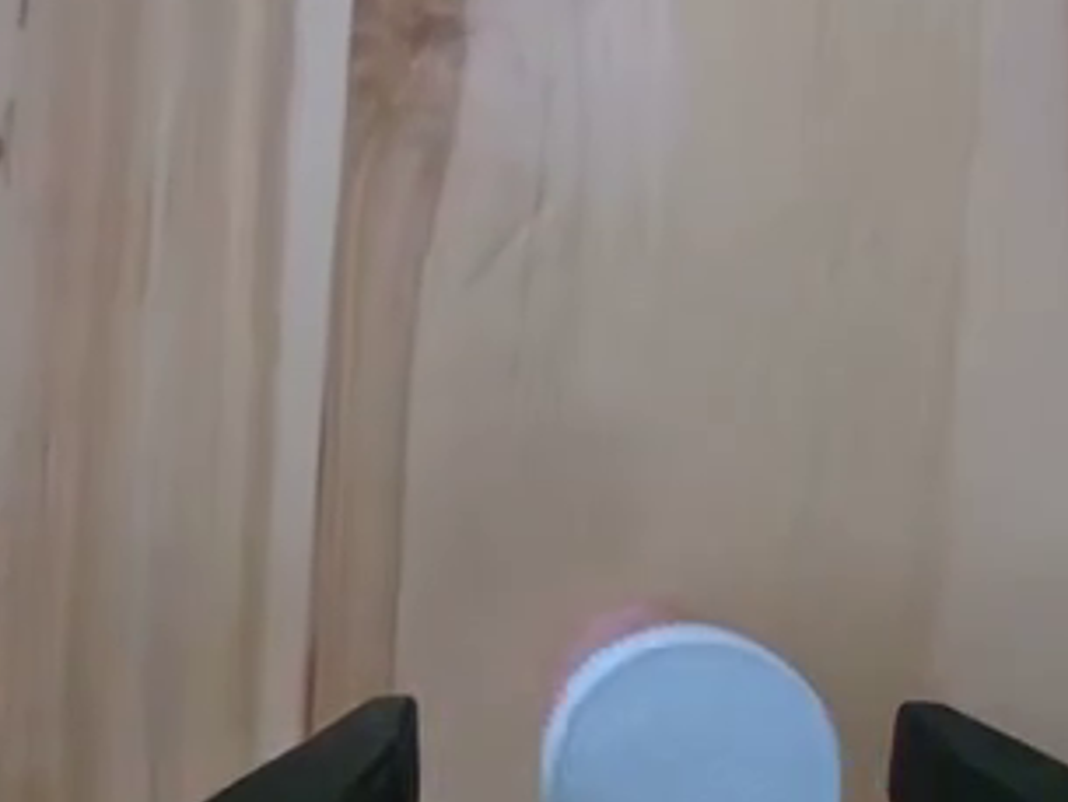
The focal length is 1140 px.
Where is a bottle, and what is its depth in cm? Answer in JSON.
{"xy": [688, 779], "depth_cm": 9.9}
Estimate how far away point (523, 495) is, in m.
0.159
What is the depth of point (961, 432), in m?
0.162
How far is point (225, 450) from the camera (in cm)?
15.7
